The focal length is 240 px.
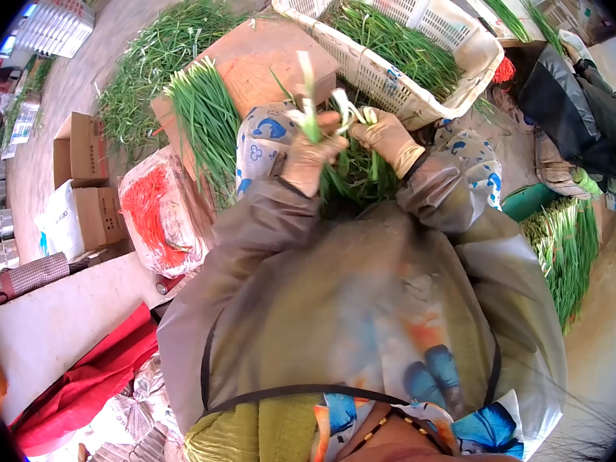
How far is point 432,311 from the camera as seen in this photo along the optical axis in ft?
0.673

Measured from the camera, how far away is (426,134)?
74.6 centimetres

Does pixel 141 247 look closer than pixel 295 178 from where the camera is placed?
No

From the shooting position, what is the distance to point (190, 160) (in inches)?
23.27

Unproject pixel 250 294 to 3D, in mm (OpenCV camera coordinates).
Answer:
(-65, 72, 258)

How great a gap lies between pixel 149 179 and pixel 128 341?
0.602 meters

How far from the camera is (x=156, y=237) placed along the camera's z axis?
758mm

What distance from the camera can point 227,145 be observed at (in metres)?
0.556

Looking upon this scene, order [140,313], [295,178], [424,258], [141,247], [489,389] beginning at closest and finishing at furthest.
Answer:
1. [489,389]
2. [424,258]
3. [295,178]
4. [140,313]
5. [141,247]

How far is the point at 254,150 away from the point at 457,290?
37.7 centimetres

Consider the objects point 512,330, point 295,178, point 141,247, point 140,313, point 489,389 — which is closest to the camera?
point 489,389

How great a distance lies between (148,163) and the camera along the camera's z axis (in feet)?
2.546

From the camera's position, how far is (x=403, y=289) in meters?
0.238

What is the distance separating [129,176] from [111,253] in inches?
21.65

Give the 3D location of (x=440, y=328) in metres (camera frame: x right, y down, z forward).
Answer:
(0.125, 0.092, 0.184)

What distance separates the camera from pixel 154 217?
0.762 m

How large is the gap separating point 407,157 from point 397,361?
0.815 ft

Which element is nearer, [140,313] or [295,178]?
[295,178]

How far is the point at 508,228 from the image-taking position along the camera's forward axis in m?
0.265

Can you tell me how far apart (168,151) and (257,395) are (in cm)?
88.9

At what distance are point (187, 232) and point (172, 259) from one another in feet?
0.454

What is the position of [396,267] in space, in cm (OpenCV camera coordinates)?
(10.0, 4.1, 25.3)
